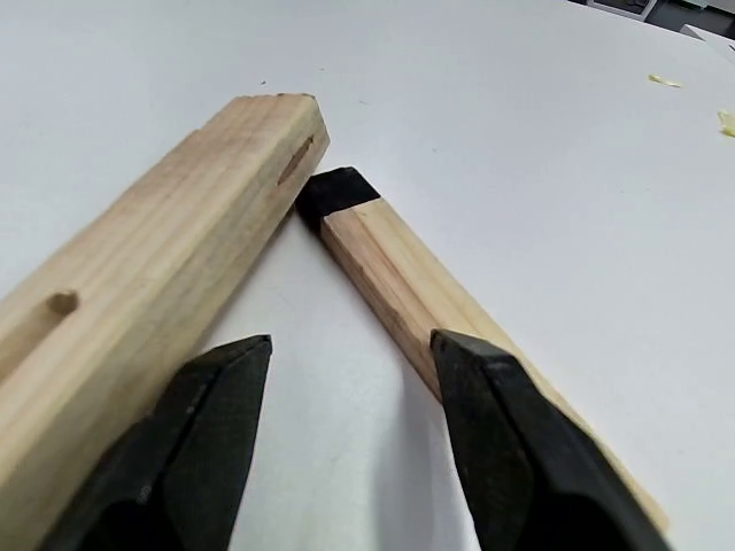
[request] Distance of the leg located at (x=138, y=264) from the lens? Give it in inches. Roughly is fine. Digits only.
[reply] 3
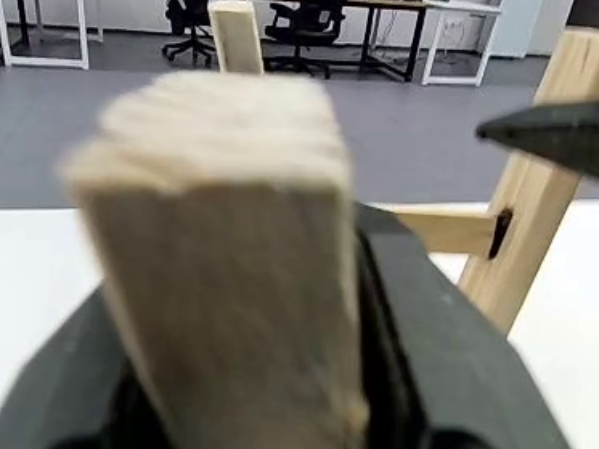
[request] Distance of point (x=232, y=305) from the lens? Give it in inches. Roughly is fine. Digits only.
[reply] 2
